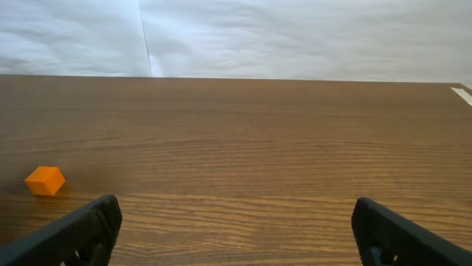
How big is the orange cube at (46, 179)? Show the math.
Actual size: about 4.4 cm
Opposite edges: (33, 193), (58, 168)
Size in the image = sqrt((58 - 33)^2 + (193 - 168)^2) = 35 px
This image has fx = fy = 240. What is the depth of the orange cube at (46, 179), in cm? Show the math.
Distance from the camera = focal length * actual size / size in the image = 240 * 4.4 / 35 = 30.2 cm
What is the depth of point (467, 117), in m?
0.473
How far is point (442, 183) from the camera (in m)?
0.334
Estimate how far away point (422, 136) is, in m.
0.422
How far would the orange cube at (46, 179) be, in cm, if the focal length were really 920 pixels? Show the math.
Distance from the camera = focal length * actual size / size in the image = 920 * 4.4 / 35 = 115.7 cm
